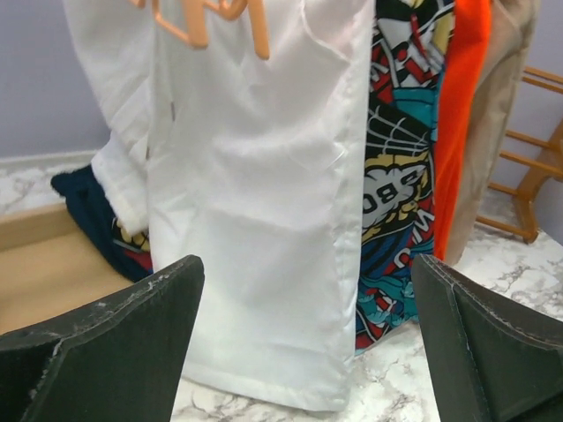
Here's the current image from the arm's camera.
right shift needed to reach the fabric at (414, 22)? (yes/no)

yes

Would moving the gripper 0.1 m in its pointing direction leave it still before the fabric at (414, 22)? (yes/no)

yes

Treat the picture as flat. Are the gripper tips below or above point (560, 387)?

above

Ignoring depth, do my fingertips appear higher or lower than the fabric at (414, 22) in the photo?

lower

